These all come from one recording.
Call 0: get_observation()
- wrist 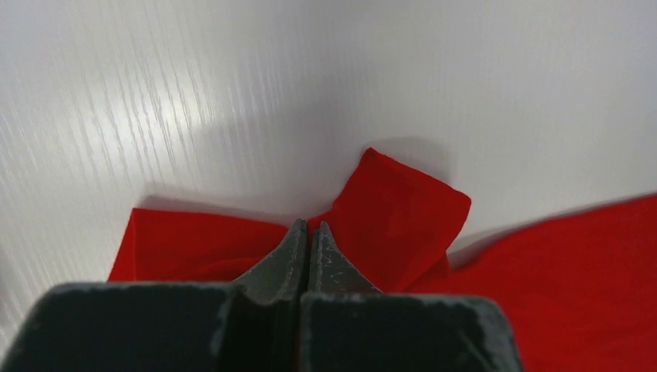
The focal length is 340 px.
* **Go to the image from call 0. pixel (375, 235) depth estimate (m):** 0.17
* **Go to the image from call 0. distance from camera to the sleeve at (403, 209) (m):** 0.17
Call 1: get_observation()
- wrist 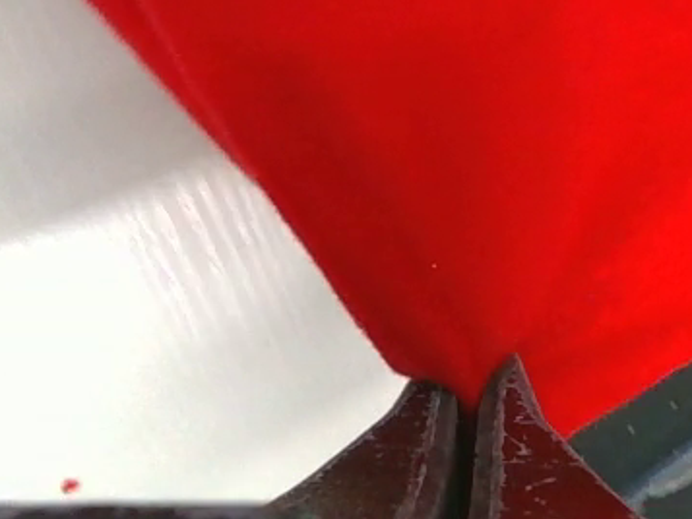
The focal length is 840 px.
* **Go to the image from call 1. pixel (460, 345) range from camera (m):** 0.13
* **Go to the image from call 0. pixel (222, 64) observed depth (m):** 0.14
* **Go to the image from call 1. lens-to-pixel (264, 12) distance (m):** 0.18
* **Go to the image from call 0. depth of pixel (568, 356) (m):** 0.25
